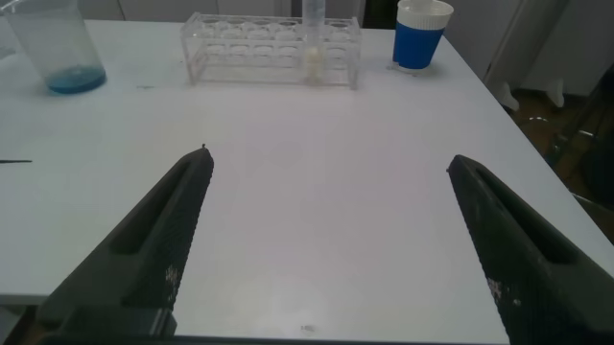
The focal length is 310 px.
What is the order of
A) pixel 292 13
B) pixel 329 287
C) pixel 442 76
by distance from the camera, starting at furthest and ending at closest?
pixel 292 13, pixel 442 76, pixel 329 287

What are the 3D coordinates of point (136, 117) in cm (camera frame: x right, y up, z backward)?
(-20.7, 7.2, -38.1)

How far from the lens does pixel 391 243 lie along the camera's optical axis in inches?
10.33

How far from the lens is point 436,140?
36.2 centimetres

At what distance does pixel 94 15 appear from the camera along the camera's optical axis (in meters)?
1.24

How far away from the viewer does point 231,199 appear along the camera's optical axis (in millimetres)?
292

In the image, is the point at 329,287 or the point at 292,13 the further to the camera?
the point at 292,13

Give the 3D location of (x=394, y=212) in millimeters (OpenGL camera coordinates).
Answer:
(83, -33, -286)

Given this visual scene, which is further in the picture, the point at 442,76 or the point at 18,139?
the point at 442,76

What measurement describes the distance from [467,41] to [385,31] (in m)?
1.05

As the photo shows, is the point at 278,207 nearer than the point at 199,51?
Yes

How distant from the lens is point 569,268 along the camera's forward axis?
7.2cm

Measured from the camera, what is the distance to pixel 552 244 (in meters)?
0.08

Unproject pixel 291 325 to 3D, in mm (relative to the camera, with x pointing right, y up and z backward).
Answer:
(-9, -104, -215)

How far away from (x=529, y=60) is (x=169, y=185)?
205.8 centimetres

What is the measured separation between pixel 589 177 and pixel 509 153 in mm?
1253

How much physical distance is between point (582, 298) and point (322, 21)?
0.42 metres

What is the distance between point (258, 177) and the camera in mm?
313

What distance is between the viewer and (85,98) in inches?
16.18

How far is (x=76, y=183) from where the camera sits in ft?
0.99

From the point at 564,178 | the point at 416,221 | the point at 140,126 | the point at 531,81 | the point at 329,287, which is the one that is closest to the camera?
the point at 329,287

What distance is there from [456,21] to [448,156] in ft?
4.39

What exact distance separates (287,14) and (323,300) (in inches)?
40.08
